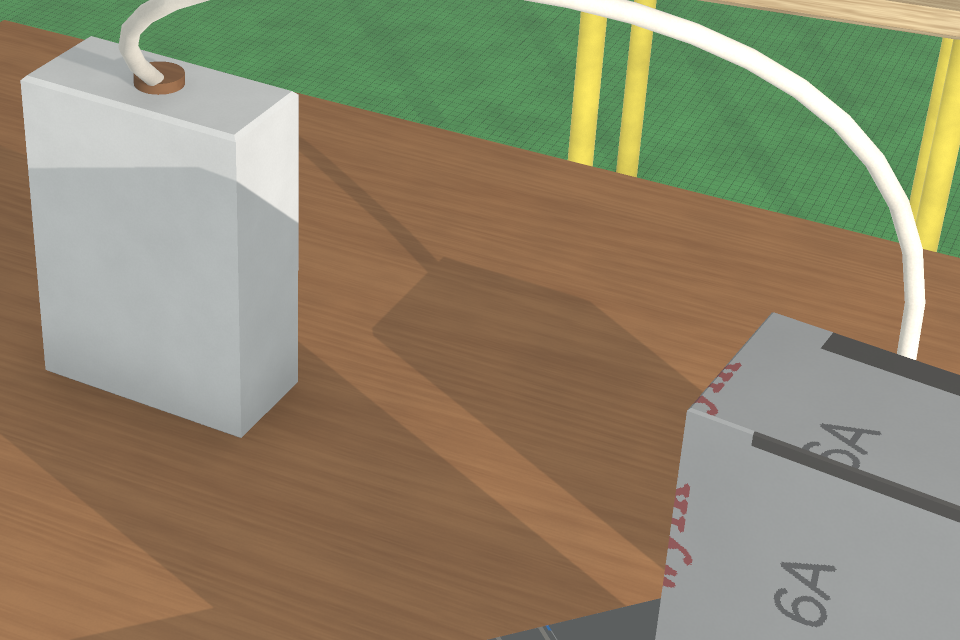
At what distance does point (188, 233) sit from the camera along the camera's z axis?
80.9 cm

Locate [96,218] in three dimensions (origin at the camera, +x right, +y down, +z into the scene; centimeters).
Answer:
(-16.6, -4.4, 82.9)

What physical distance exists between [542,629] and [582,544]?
4.18 inches

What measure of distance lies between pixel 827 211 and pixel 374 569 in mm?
1774

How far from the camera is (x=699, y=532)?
21.25 inches

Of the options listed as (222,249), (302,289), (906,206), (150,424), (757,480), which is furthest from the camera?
(302,289)

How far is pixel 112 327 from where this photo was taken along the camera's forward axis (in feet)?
2.813

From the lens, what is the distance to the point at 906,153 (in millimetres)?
2623

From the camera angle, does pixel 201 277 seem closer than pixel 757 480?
No

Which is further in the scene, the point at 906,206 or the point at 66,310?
the point at 66,310

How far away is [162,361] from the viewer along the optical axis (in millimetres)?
854

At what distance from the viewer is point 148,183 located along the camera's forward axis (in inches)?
31.72

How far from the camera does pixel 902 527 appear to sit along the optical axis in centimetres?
50.3

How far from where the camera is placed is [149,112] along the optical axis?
788 mm

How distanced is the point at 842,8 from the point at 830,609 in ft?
4.793

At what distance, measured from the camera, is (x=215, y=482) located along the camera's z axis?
0.831 meters

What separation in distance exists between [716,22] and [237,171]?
2257mm

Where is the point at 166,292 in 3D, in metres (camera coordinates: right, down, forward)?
(-0.136, -0.012, 0.832)

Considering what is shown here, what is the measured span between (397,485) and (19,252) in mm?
268

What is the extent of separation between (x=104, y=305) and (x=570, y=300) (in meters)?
0.243

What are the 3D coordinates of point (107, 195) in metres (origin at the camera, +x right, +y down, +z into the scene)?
(-0.160, -0.053, 0.819)

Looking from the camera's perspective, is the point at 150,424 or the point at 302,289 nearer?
the point at 150,424

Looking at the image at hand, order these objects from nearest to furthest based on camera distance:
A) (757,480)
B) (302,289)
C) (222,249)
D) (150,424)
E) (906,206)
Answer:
(757,480), (906,206), (222,249), (150,424), (302,289)
